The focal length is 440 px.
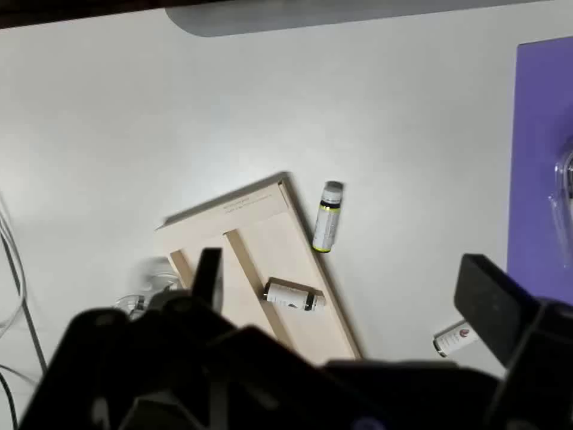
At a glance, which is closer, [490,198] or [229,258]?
[490,198]

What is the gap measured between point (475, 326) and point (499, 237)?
0.41m

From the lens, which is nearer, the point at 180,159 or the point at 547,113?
the point at 547,113

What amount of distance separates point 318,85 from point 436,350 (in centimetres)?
37.1

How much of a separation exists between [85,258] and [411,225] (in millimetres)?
455

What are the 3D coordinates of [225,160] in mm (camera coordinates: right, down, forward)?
(-76, -67, 535)

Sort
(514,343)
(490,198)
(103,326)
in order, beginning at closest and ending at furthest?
(103,326) < (514,343) < (490,198)

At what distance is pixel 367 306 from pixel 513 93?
0.975 feet

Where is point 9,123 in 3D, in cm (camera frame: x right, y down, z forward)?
(-37.0, -12.3, 56.6)

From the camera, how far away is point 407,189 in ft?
1.68

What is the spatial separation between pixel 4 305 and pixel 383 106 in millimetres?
654

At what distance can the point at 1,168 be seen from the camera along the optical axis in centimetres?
59.3

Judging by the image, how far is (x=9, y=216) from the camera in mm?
621

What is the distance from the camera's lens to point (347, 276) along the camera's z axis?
0.57 meters

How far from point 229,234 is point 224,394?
0.47 m

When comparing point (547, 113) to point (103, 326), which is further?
point (547, 113)

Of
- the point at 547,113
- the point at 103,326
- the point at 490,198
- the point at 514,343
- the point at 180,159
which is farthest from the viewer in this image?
the point at 180,159

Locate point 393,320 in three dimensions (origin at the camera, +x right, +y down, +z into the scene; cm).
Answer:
(13.9, 13.7, 57.8)

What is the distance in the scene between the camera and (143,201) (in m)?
0.57

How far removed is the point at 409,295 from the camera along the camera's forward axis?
56.1cm

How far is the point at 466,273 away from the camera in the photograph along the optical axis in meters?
0.16

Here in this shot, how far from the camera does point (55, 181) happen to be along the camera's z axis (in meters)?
0.59

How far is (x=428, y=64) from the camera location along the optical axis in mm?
461
